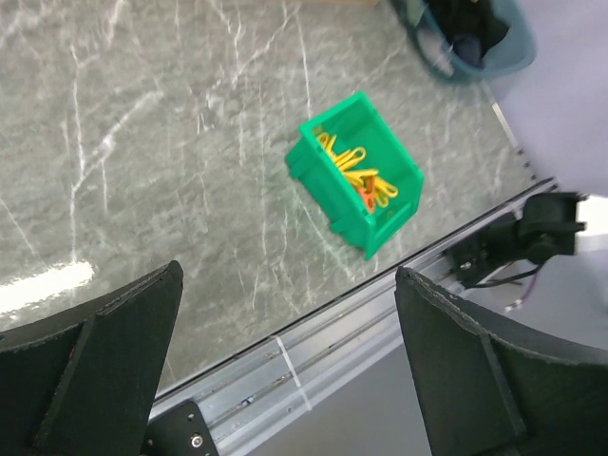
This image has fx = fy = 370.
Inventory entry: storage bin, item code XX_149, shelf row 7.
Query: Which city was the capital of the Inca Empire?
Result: Cusco
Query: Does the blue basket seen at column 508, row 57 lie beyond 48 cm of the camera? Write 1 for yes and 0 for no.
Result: 1
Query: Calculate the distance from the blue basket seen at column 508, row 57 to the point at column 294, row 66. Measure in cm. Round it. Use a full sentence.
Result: The blue basket seen at column 508, row 57 and the point at column 294, row 66 sit about 46 cm from each other.
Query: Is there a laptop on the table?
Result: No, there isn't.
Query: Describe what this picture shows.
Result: A gripper's two dark jaws are seen above a grey marbled surface with a green bin holding yellow and orange items, and part of a blue container holding something dark is near the top.
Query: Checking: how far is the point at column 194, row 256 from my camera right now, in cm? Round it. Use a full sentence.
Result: Along the camera's viewing axis, the point at column 194, row 256 is 41 cm out.
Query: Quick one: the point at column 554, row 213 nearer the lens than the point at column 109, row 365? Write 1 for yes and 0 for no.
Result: 0
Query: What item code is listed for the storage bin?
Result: The storage bin's item code is XX_149.
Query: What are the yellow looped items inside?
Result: A green bin
